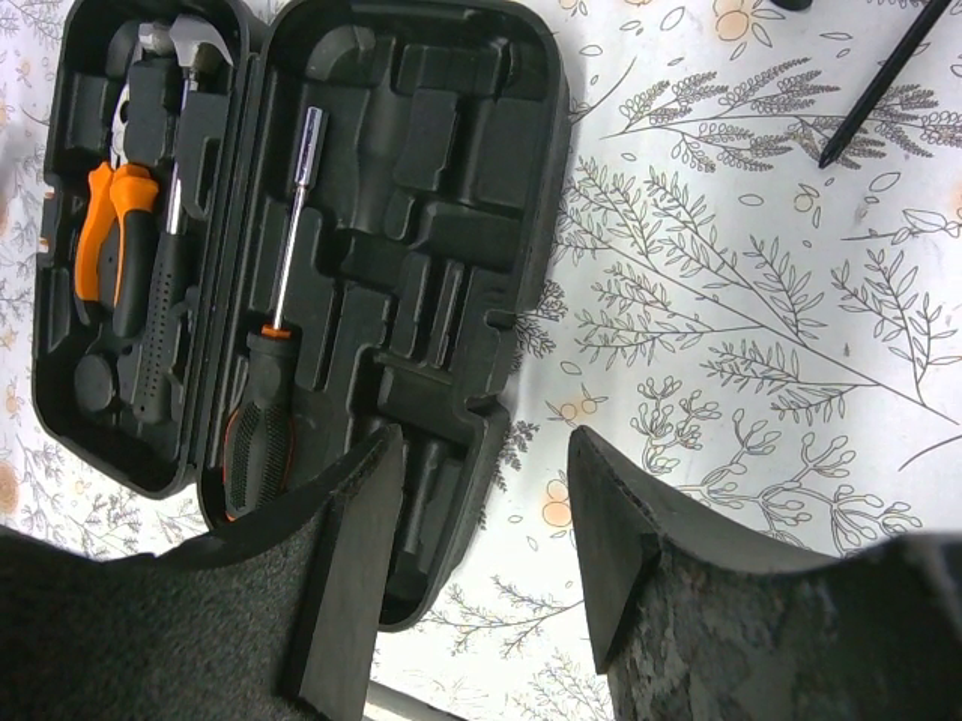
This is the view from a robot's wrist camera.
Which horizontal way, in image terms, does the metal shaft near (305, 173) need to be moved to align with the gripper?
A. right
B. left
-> A
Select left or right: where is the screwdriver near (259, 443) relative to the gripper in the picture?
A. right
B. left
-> B
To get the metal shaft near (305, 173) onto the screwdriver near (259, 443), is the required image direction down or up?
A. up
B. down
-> B
